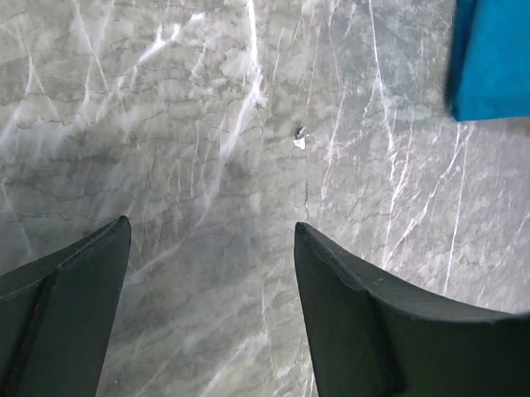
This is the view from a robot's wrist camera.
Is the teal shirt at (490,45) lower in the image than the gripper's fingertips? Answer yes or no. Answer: no
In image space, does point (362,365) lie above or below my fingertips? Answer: below
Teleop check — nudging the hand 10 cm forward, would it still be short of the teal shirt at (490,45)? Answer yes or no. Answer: yes
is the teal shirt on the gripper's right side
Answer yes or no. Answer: yes
